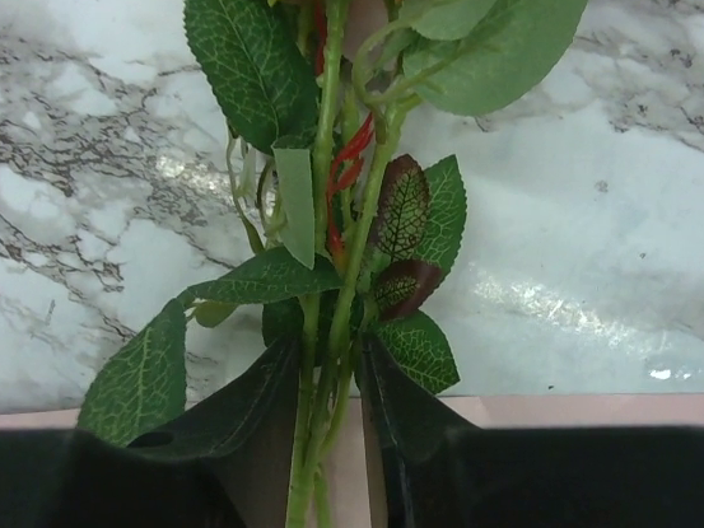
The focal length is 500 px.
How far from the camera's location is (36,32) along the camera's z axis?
0.19 m

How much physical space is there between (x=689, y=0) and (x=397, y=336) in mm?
152

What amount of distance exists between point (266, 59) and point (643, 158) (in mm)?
133

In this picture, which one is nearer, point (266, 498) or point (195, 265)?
point (266, 498)

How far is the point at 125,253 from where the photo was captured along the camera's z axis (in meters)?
0.19

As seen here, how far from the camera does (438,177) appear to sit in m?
0.16

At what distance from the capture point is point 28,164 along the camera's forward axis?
19.4cm

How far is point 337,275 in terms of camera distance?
0.13 metres

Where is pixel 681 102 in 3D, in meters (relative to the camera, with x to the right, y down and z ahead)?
(0.113, -0.056, 0.173)

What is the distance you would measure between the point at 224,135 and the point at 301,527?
0.14 metres

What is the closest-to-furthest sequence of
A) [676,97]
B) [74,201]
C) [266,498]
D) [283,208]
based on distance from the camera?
[266,498] < [283,208] < [676,97] < [74,201]

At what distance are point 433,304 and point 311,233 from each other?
76 millimetres

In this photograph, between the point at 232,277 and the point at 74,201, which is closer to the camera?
the point at 232,277

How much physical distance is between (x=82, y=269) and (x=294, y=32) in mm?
125

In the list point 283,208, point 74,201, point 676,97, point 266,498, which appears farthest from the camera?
point 74,201

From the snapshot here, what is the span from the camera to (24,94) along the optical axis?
19.4 centimetres

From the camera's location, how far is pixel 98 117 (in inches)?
7.53

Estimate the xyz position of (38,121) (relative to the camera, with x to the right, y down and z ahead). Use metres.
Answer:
(-0.122, -0.056, 0.194)

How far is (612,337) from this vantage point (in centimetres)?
17.6

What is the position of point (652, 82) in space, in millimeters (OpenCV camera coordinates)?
(104, -63, 173)

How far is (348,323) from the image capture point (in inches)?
5.91

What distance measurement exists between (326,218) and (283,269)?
0.75 inches
